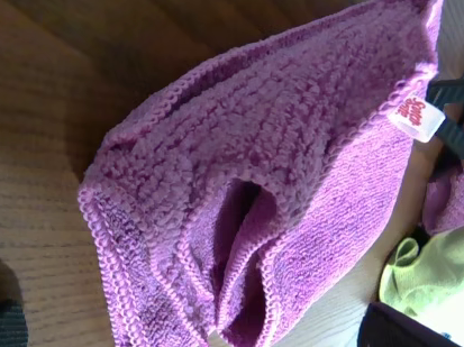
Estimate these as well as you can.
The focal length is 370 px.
Q: The small white tag at (417, 117) on the left side of the tool? Answer in JSON.
A: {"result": false}
Q: how much further does the gripper need to advance to be level with the mauve cloth at (200, 263)
(in centimeters) Answer in JSON.
A: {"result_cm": 1.9}
Q: Q: lateral offset of the mauve cloth at (200, 263) from the end effector's fingertips. (in centimeters) Answer in JSON. Count right as positive.
A: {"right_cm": 0.4}
Q: Which direction, up or down in its own view, must the hand go to point right at the small white tag at (417, 117)? Answer in JSON.
A: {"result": "up"}
Q: Question for the scene: gripper goes 9 centimetres ahead in its facing direction — is the small white tag at (417, 117) still beyond it? Answer in JSON.
A: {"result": false}
